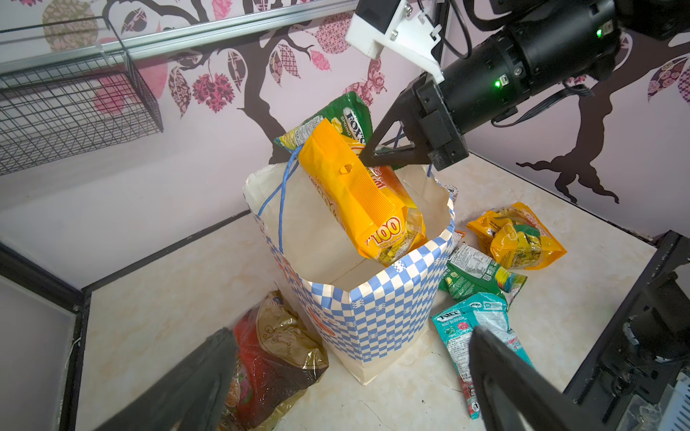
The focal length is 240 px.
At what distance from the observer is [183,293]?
550mm

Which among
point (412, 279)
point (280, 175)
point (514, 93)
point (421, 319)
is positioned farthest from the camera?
point (280, 175)

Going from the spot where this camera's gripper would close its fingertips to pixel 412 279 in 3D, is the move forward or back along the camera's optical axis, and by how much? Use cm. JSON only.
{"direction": "forward", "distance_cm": 16.1}

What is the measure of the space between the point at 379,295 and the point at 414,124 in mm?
159

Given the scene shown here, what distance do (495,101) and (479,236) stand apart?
1.451 ft

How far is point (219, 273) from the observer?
1.896 feet

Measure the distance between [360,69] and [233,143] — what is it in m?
0.437

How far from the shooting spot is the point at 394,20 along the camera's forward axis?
0.622 feet

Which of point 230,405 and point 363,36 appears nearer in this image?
point 363,36

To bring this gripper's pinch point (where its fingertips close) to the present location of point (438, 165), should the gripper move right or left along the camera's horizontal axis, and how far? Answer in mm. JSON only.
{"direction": "right", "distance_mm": 79}

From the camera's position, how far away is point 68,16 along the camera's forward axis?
1.246 ft

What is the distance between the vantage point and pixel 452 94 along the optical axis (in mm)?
195

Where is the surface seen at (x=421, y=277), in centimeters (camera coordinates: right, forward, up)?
(8.1, 26.5, -7.3)

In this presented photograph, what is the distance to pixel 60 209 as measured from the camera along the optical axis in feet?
1.632

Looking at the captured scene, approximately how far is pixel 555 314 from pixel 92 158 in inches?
37.70

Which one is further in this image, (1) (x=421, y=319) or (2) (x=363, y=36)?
(1) (x=421, y=319)

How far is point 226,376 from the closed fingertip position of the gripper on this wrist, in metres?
0.047

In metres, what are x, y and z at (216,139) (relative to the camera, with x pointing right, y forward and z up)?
(-0.331, 0.607, 0.157)

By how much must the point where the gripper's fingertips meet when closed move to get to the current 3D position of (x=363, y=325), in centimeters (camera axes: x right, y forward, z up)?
(1.8, 17.3, -7.4)

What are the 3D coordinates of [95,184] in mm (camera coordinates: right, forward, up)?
(-534, 509, 44)

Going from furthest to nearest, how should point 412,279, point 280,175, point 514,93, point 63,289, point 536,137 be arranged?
point 536,137, point 63,289, point 280,175, point 412,279, point 514,93

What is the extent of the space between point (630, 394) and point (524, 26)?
0.538 m

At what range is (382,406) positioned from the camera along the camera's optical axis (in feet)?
1.277

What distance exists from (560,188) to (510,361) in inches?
34.63

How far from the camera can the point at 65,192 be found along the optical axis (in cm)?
48.8

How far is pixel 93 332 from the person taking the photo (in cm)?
50.3

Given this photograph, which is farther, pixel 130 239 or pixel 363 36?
pixel 130 239
